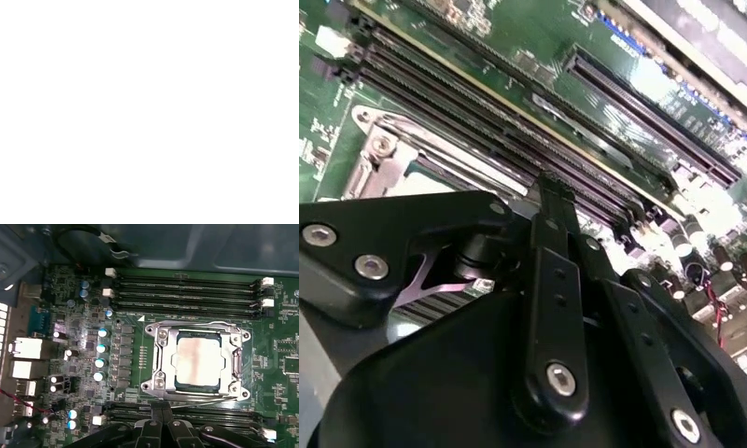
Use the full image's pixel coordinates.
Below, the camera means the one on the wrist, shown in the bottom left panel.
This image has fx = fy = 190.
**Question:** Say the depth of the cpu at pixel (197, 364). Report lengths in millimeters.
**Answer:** 173mm

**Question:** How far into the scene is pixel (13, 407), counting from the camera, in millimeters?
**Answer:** 162mm

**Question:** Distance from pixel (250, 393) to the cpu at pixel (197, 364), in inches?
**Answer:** 2.3in

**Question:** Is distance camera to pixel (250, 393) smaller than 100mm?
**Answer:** nope

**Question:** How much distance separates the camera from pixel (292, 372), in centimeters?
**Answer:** 17.9cm

